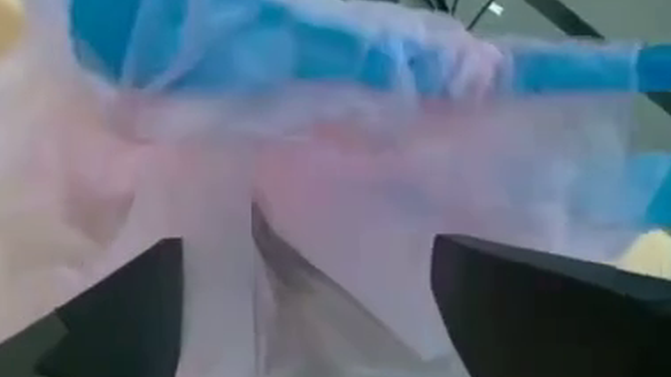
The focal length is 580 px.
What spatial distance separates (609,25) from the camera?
5.555ft

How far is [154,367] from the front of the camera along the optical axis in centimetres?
8.5

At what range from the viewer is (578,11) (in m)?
1.64

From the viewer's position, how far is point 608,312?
0.227ft

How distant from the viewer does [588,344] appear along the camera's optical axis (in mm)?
69

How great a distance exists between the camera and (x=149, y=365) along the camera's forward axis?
0.08m

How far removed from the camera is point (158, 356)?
8.7 centimetres

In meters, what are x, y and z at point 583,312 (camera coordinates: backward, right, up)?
(-0.071, 0.028, -0.014)

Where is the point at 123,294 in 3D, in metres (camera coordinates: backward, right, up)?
(-0.079, -0.030, -0.015)

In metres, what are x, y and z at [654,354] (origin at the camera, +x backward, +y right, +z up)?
(-0.062, 0.031, -0.016)

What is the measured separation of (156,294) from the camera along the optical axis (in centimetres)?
8.5

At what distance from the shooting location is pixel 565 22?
1603 millimetres
